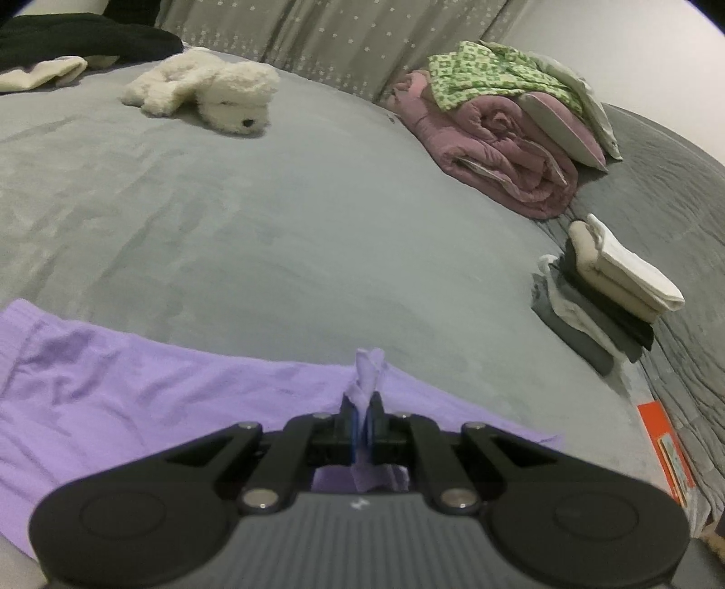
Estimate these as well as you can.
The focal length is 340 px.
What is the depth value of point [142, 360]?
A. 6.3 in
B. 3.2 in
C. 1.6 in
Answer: A
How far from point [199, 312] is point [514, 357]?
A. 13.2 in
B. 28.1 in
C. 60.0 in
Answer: A
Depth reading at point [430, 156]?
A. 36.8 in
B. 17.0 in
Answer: A
